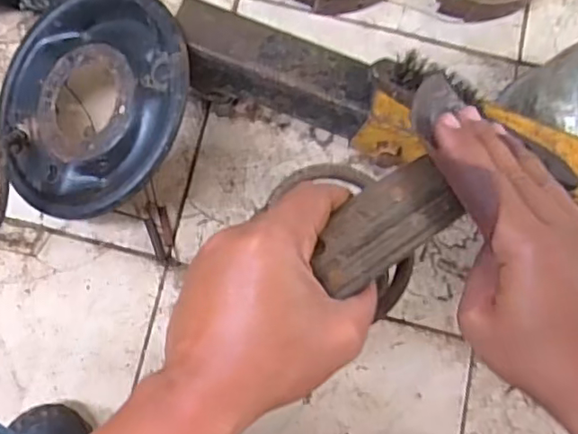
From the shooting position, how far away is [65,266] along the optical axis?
27.13 inches

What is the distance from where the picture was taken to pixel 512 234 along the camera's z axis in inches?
11.53

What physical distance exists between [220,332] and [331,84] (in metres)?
0.45

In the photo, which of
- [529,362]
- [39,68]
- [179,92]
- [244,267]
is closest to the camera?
[244,267]

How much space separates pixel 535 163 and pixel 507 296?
7.9 cm

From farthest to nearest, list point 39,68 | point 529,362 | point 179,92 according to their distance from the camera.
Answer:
1. point 39,68
2. point 179,92
3. point 529,362

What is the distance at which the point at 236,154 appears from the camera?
78.2cm

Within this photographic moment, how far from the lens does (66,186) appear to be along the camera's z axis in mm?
653

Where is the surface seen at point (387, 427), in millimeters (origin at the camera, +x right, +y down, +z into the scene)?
(117, 260, 719)

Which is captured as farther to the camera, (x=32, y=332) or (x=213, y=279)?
(x=32, y=332)

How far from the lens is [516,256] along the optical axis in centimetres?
29.1

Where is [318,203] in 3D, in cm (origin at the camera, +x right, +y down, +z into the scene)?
(1.1, -0.5, 27.0)

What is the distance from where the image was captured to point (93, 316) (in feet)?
2.22

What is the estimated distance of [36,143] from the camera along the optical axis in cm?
67.0

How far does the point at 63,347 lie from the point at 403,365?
422 millimetres

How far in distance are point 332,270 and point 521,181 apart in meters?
0.10

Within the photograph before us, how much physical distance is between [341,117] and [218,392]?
466mm

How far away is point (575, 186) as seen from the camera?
652 millimetres

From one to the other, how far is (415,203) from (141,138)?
1.344 ft

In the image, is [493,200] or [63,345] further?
[63,345]

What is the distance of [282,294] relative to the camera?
0.821 feet

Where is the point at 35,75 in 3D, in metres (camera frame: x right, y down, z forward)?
(-0.323, -0.181, 0.704)
